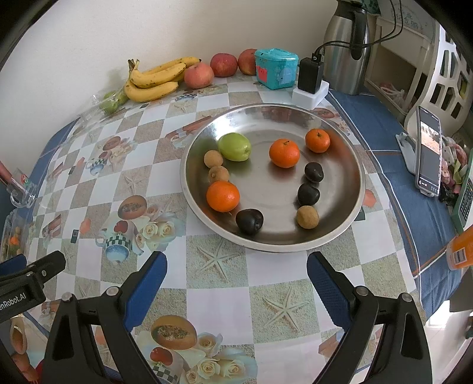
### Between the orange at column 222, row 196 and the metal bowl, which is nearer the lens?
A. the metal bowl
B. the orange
B

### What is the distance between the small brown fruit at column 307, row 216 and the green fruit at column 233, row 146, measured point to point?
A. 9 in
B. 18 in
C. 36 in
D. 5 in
D

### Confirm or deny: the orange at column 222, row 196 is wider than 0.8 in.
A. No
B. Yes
B

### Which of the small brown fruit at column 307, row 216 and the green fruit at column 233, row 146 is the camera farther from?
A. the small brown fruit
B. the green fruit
B

